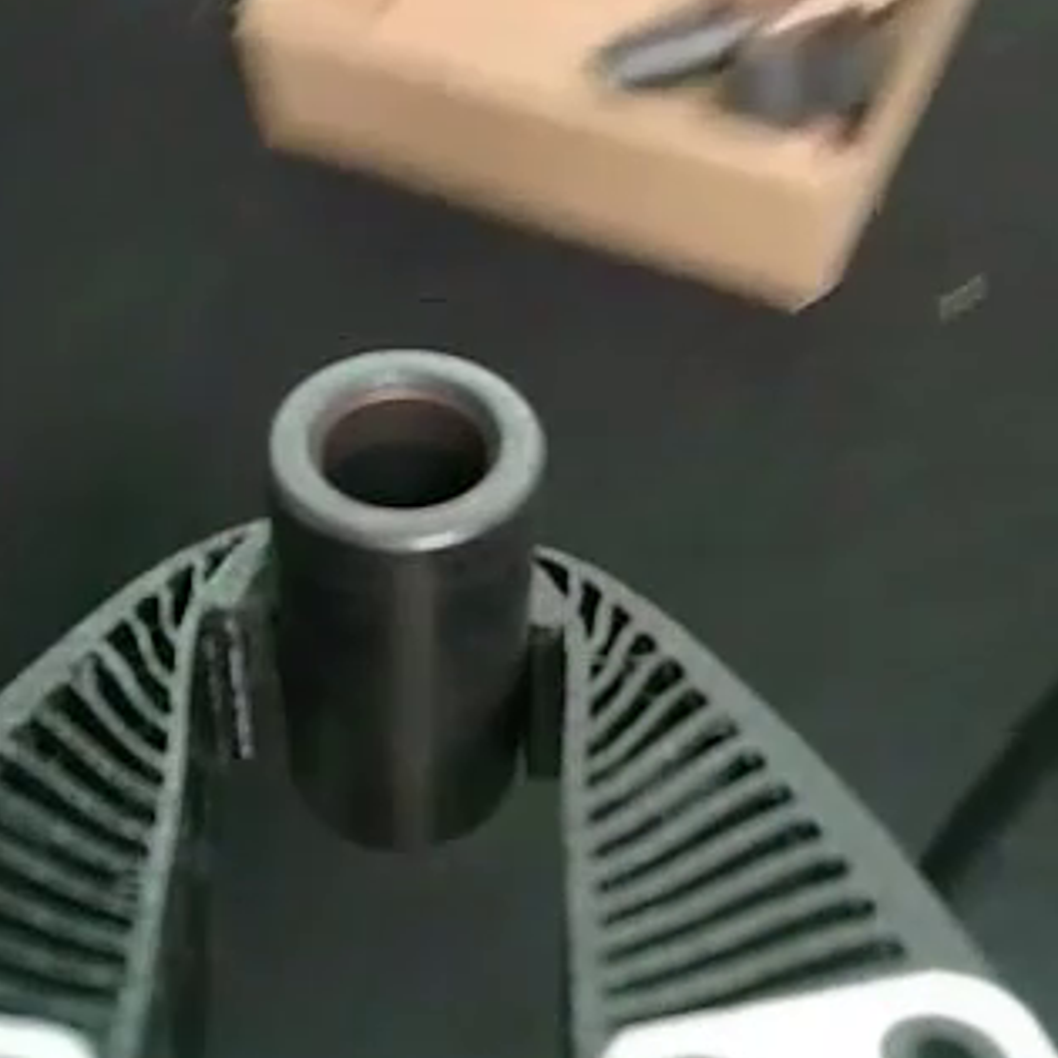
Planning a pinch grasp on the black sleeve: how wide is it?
1.9 centimetres
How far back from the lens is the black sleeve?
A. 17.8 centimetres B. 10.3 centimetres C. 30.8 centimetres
B
